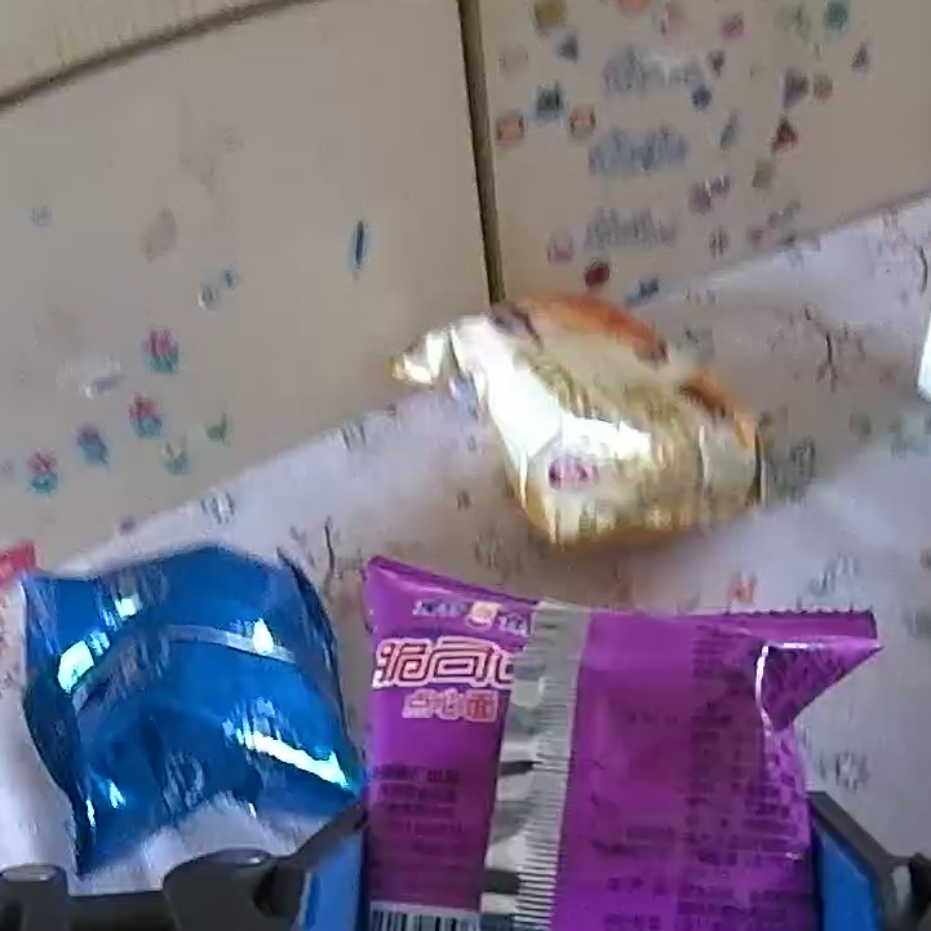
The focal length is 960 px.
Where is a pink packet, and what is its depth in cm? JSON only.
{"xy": [661, 925], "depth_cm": 11.6}
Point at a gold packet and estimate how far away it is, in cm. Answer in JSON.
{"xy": [619, 435], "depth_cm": 25.0}
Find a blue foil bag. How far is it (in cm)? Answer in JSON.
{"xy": [181, 681], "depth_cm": 19.0}
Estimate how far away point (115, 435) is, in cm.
27.1
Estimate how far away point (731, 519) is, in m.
0.282
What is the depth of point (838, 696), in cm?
23.7
